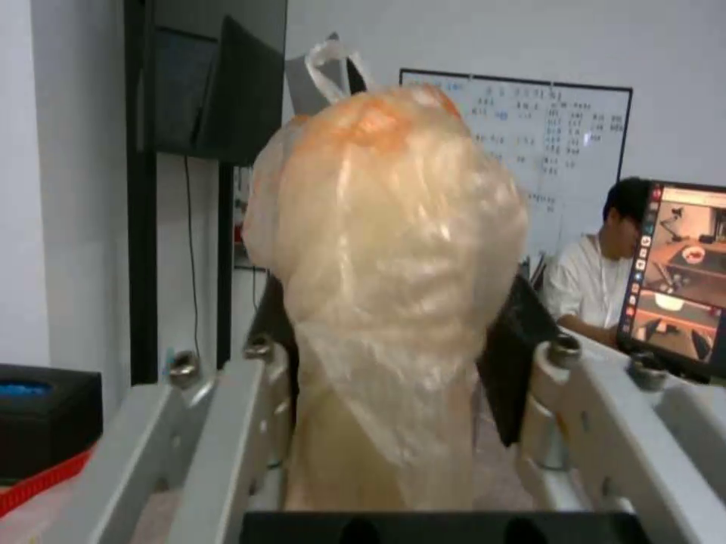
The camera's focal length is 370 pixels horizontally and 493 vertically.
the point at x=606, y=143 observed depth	2.57 metres
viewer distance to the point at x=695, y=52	2.43 metres
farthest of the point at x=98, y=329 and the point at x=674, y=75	the point at x=674, y=75
